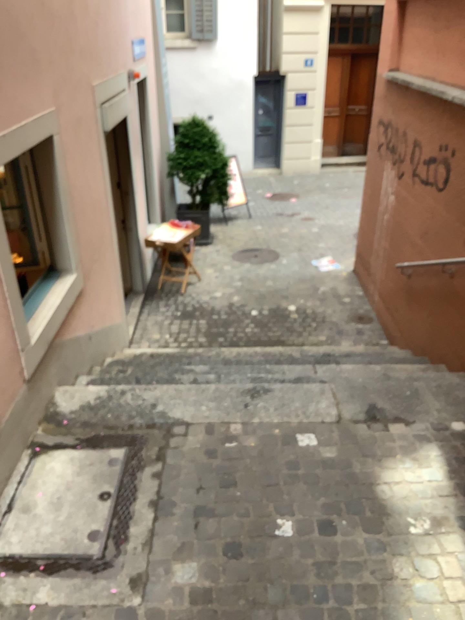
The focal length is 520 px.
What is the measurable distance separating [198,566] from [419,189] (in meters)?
3.50

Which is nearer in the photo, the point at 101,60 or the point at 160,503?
the point at 160,503

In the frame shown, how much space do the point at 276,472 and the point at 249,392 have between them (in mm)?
737

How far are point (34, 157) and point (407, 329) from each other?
3331 millimetres

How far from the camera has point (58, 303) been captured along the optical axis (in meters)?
3.38

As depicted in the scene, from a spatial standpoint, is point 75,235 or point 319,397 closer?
point 319,397

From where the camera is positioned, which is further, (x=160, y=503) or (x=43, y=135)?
(x=43, y=135)

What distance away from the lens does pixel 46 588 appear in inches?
81.4

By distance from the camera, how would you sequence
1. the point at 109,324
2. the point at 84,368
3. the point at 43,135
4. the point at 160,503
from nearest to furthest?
the point at 160,503, the point at 43,135, the point at 84,368, the point at 109,324

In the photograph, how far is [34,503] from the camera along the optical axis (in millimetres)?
2459

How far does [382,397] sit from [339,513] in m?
1.02

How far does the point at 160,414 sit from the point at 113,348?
1716mm

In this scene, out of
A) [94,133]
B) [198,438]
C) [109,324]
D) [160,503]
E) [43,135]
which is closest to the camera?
[160,503]

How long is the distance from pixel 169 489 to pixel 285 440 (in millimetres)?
696

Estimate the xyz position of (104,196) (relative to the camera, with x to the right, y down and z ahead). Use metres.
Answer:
(-1.07, -0.90, 4.41)

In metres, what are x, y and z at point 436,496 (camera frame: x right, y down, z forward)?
(0.97, 0.92, 2.48)

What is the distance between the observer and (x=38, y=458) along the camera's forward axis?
2.73 meters

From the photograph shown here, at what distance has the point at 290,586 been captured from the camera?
206 cm

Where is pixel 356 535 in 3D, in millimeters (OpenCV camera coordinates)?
(544, 1014, 2283)

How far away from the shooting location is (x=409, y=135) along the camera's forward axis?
14.8 feet

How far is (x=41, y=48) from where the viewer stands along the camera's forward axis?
3064 millimetres

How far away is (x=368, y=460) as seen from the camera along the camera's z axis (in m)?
2.71

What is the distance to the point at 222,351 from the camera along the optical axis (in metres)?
4.76
